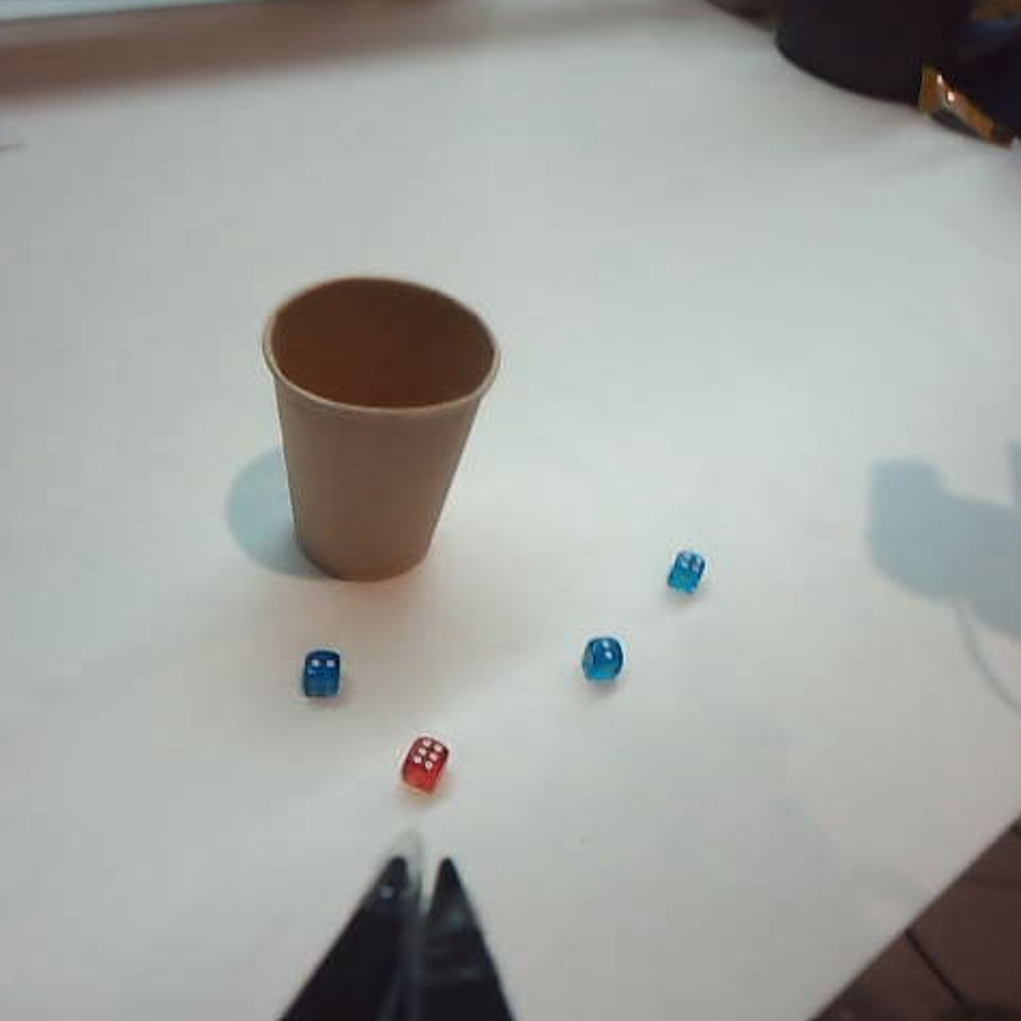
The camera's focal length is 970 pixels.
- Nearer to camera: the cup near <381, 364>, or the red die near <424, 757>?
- The red die.
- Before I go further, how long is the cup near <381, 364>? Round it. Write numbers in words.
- Ten centimetres.
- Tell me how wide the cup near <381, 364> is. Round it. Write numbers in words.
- Six centimetres.
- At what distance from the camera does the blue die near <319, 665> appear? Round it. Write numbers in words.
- Thirty-two centimetres.
